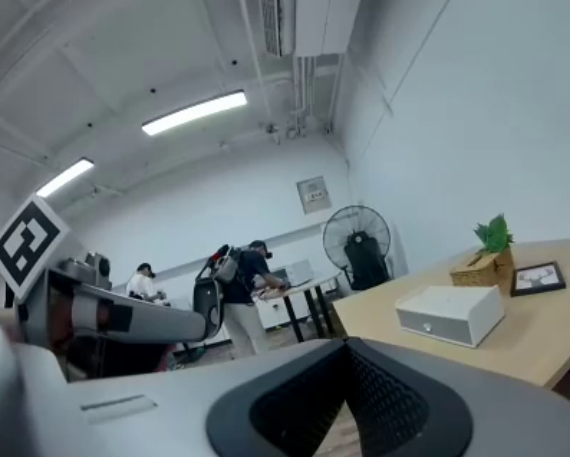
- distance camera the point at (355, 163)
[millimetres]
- around 3061 mm
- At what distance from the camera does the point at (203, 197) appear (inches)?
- around 147.9 in
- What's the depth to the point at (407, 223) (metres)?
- around 1.975 m
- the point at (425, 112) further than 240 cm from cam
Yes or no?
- no
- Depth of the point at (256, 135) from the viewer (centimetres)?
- around 353.9 cm
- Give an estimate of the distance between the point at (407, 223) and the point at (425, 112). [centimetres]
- around 114.4 cm
